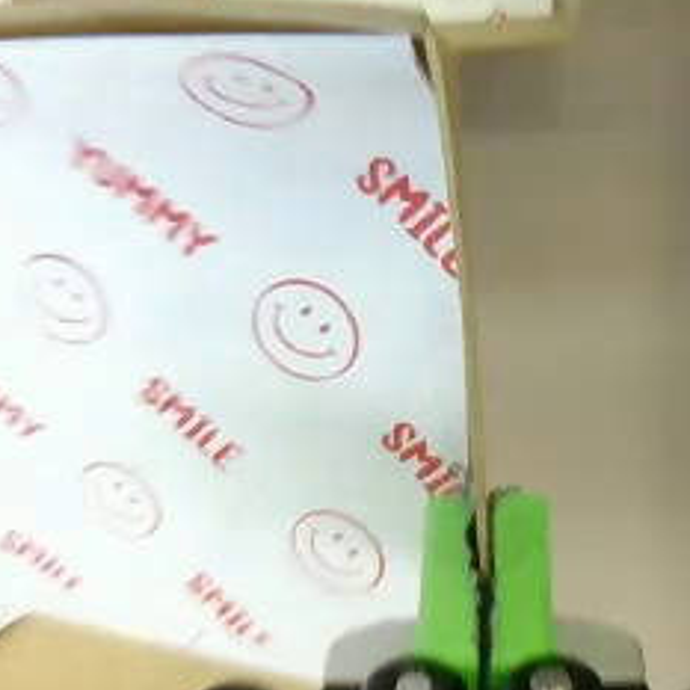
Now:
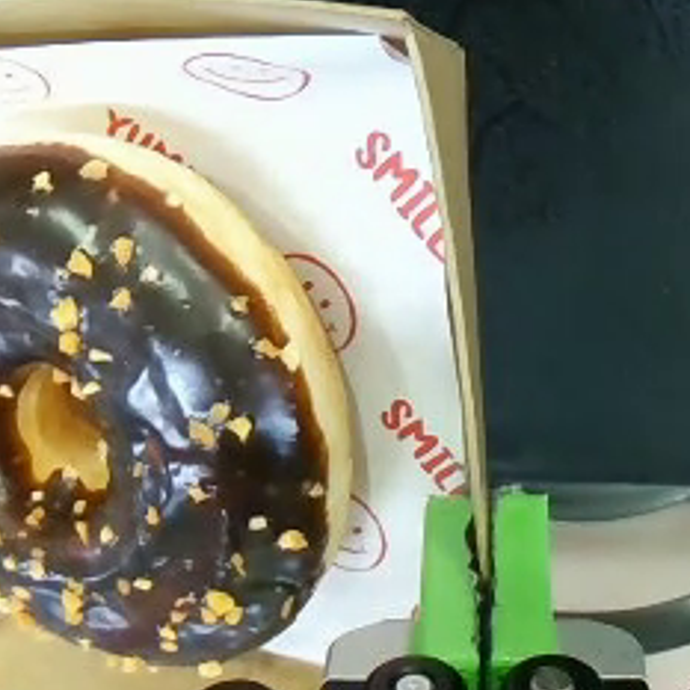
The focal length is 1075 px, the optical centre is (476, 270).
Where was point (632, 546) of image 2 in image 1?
out of view
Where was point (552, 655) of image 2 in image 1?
on the gripper
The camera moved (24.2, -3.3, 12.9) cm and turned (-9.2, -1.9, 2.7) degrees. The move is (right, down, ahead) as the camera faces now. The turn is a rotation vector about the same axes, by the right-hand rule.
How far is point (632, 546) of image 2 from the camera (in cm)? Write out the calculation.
In image 1: out of view, so can't triangulate
Depth by eye ≈ 28.3 cm
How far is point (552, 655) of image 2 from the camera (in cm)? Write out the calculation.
In image 1: it moves with the camera, so can't triangulate
Depth by eye ≈ 10.6 cm
